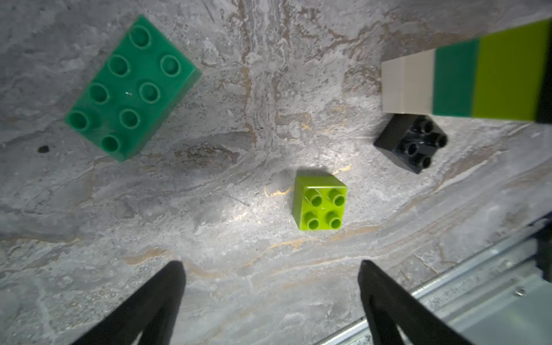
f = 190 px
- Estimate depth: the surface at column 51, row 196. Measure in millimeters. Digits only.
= 120
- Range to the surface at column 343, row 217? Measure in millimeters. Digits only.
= 161
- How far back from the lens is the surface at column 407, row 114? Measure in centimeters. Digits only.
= 13.3
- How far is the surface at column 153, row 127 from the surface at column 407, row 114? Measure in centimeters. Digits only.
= 16.0
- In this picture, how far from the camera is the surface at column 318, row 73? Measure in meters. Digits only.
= 0.127
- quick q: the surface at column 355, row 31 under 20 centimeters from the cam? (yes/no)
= yes
